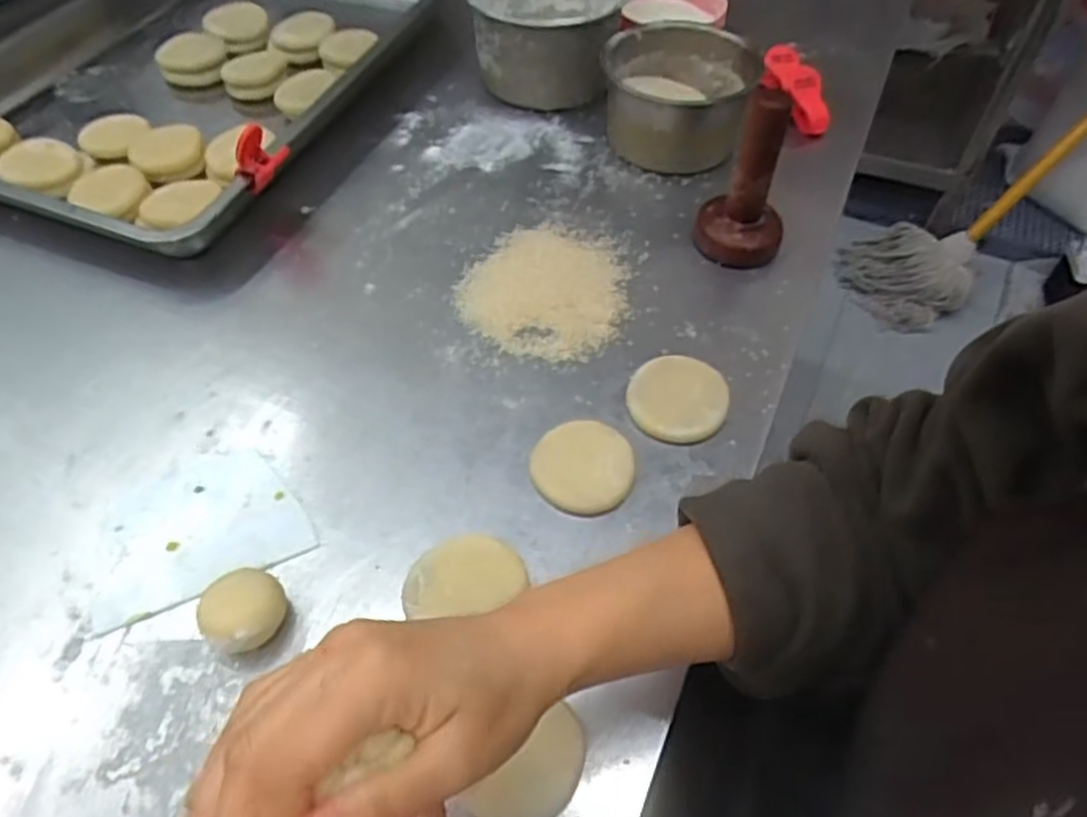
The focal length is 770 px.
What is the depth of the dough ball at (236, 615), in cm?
42.1
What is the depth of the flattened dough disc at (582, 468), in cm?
47.8
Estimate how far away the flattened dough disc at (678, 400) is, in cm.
51.3
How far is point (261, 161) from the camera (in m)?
0.578
